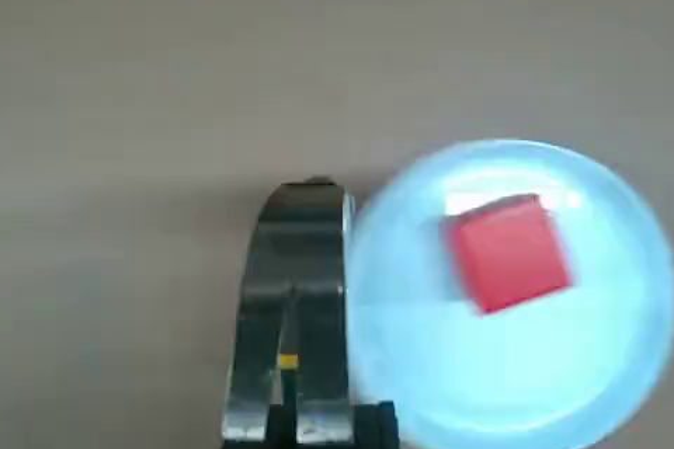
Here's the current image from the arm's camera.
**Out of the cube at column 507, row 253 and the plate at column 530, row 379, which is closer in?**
The cube

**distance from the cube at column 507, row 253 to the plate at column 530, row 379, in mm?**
Approx. 92 mm

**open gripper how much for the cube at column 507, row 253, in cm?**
Approx. 5.3 cm

